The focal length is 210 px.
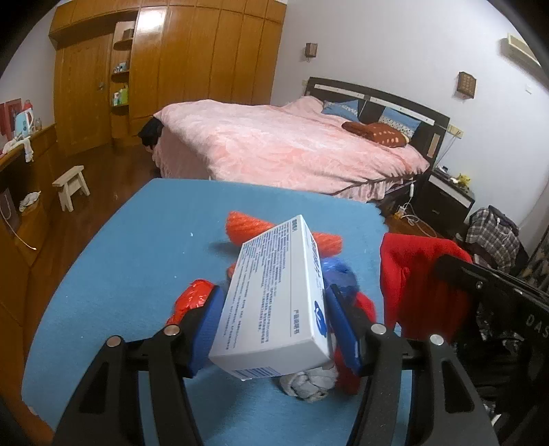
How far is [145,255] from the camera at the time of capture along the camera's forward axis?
28.3 centimetres

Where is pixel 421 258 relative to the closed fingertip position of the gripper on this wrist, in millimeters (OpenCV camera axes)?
(113, -16, 1)

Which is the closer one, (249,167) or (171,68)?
(249,167)

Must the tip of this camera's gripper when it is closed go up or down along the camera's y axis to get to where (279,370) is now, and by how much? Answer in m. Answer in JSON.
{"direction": "down", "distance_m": 0.031}

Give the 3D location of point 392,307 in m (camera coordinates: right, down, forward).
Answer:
(0.099, 0.062, 0.150)

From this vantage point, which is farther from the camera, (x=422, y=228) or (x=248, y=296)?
(x=422, y=228)

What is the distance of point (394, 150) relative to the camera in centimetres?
133.4

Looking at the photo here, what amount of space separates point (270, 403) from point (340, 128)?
5.848 ft

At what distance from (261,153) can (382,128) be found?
4.644ft

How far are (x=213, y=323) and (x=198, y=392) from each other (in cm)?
13.9

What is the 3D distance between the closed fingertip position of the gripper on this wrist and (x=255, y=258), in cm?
2.3

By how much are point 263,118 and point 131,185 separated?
3.859 feet

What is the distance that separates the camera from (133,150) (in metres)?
2.04

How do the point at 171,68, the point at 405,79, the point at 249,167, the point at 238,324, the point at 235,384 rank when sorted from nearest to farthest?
the point at 238,324, the point at 235,384, the point at 249,167, the point at 405,79, the point at 171,68

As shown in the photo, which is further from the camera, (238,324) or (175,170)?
(175,170)

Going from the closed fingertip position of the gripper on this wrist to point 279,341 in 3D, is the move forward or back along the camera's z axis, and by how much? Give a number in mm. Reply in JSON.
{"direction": "back", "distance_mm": 51}

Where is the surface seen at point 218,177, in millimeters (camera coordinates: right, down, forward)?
(-157, -158, 563)

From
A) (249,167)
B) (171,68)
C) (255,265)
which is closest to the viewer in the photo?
(255,265)

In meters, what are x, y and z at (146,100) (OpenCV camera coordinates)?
(-1.673, -1.747, 1.945)

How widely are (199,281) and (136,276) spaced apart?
0.11 m

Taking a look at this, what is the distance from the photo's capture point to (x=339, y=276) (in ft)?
0.69

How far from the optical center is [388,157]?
3.510 feet

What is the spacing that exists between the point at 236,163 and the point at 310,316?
1.850 ft

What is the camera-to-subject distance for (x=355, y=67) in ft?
5.95

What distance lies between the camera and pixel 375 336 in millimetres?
67

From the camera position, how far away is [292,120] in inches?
52.81

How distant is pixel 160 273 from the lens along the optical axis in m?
0.26
